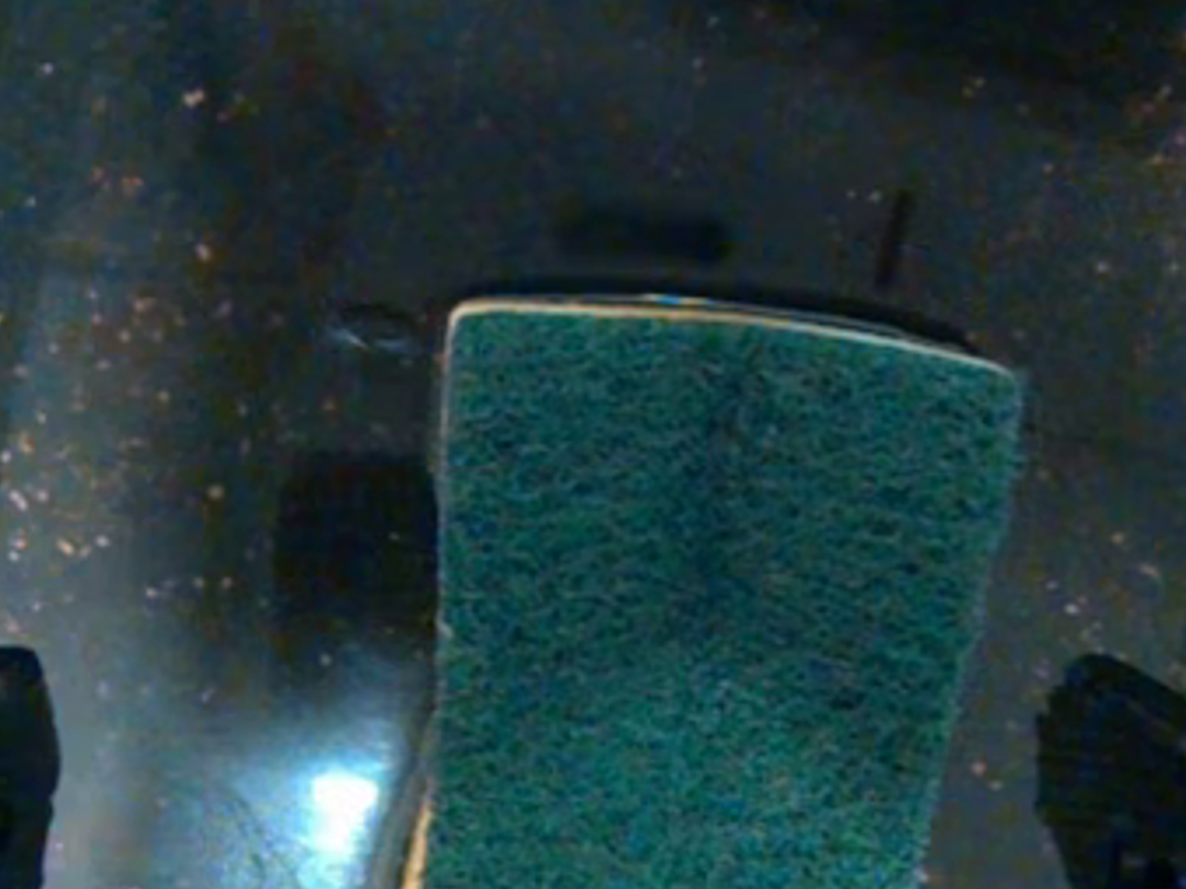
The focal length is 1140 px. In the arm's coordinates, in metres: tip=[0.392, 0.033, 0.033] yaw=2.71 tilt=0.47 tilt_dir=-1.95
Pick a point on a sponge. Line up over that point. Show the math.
Sponge: at (729, 467)
Going straight down, the gripper lands at: (540, 675)
Offset right in the picture ≈ 0.017 m
Offset up in the picture ≈ 0.020 m
Picture right, in the arm's axes = (cos(yaw), sin(yaw)) = (cos(2.71), sin(2.71)) = (-0.908, 0.418)
Picture up, in the arm's axes = (-sin(yaw), cos(yaw)) = (-0.418, -0.908)
Move = offset right × picture right + offset up × picture up = 0.017 × (-0.908, 0.418) + 0.020 × (-0.418, -0.908) = (-0.024, -0.011) m
New position = tip + move = (0.392, 0.033) + (-0.024, -0.011) = (0.368, 0.022) m
Length of the move = √((-0.024)² + (-0.011)²) = 0.026 m
Lined up to begin with (within 0.02 m)? 0.026 ≥ 0.02, so no
